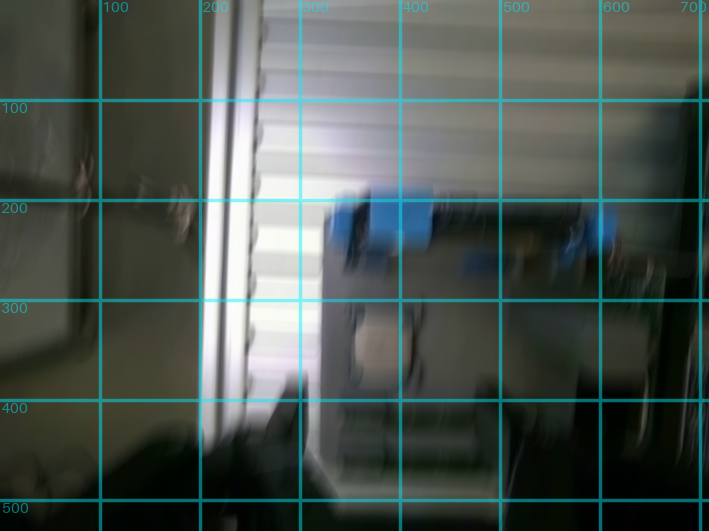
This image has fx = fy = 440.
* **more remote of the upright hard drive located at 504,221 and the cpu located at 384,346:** The cpu.
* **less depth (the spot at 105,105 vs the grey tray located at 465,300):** The grey tray located at 465,300.
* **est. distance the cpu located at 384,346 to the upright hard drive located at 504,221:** 164 mm.
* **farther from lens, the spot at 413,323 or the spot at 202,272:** The spot at 202,272.
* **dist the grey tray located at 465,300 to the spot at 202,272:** 962 mm.
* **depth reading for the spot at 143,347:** 1182 mm.
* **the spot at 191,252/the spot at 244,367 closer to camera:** The spot at 244,367.
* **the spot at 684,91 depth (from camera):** 335 mm.
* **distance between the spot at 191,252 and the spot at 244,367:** 892 mm.
